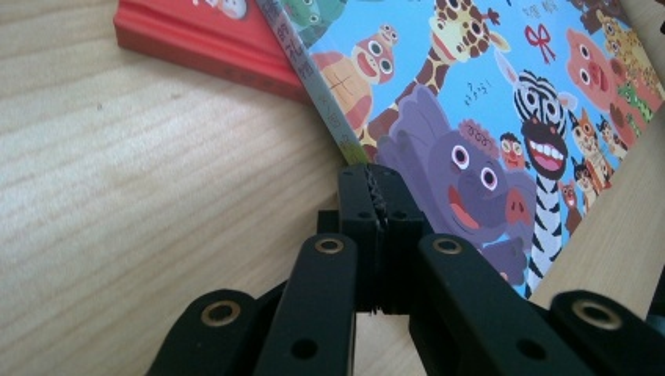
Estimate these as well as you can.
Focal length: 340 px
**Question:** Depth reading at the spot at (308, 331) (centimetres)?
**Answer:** Around 5.1 cm

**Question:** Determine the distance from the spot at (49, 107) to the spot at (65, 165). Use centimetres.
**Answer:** Around 1.5 cm

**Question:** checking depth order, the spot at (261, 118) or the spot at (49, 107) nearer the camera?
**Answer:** The spot at (49, 107)

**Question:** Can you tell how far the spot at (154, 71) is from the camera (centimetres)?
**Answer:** Around 9.9 cm

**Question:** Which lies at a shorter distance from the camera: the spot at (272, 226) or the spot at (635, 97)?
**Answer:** The spot at (272, 226)

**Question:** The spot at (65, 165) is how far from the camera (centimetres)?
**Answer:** Around 8.4 cm

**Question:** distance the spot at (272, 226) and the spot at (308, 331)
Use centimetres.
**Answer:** Around 5.8 cm

